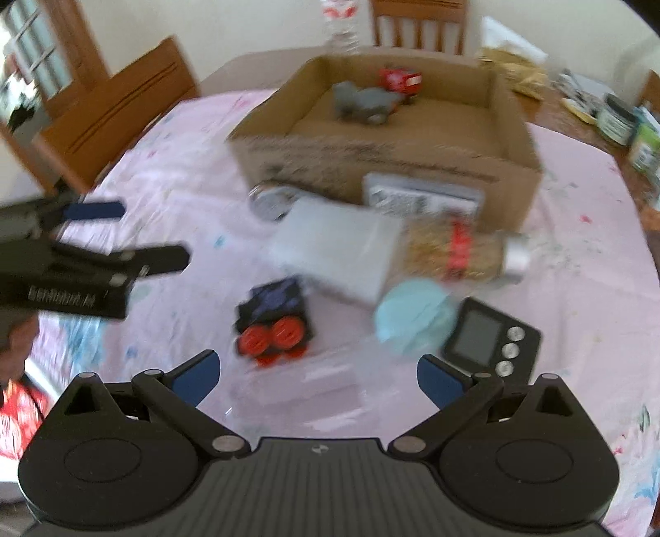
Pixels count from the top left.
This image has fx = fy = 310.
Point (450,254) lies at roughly 0.189 m from the camera.
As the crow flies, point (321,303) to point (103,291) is 0.151 m.
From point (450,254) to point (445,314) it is 0.040 m.
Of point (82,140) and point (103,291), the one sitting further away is point (82,140).
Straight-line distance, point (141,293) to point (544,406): 0.300 m.
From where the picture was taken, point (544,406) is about 0.071 m away.
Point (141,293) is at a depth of 0.253 m.
